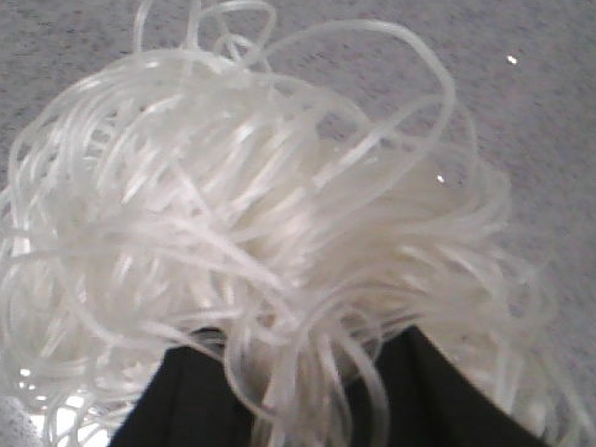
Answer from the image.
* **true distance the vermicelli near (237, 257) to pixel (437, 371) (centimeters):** 3.8
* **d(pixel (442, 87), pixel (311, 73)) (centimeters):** 9.6
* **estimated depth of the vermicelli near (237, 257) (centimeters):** 10.6
